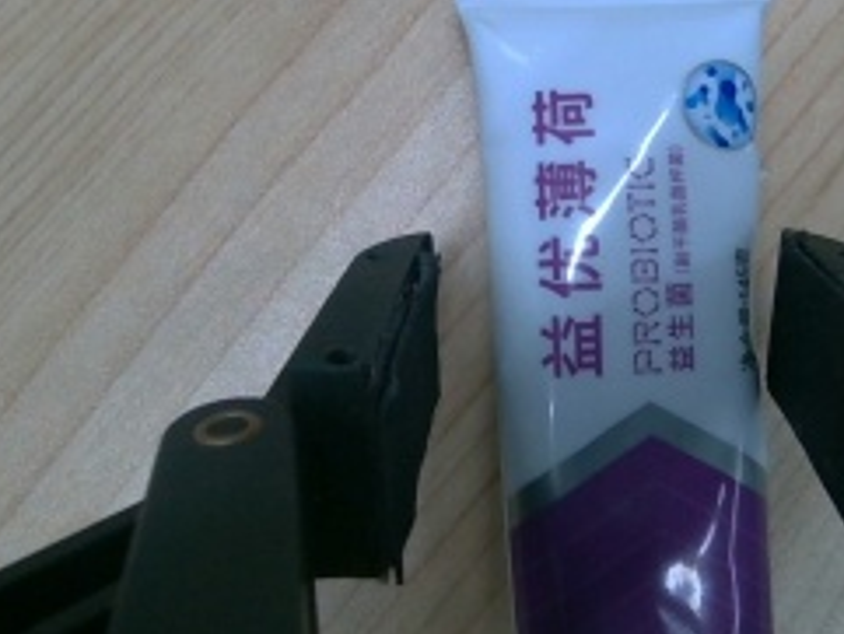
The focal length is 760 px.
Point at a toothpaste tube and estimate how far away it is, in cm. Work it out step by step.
Location: (614, 61)
Edges: (495, 322), (747, 322)
Size in pixels = 747 - 495 = 252 px
Physical size ≈ 3.3 cm
Distance = focal length * physical size / size in pixels = 760 * 3.3 / 252 = 10.0 cm
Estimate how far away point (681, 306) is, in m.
0.099
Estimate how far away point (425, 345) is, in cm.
9.0
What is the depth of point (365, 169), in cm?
11.6
